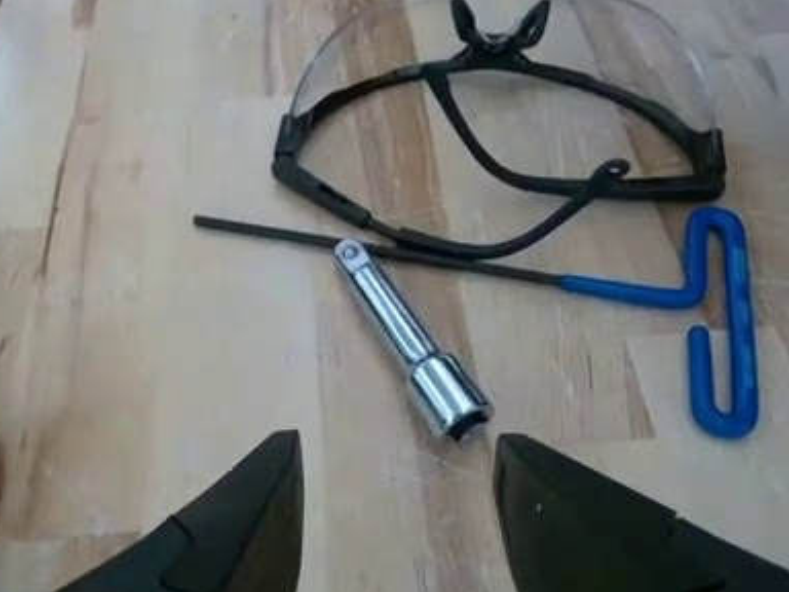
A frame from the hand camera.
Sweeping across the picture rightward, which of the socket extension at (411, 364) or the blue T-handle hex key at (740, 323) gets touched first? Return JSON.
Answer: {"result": "the socket extension"}
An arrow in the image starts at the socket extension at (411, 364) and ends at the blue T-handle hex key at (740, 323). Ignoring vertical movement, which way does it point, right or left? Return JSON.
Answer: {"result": "right"}
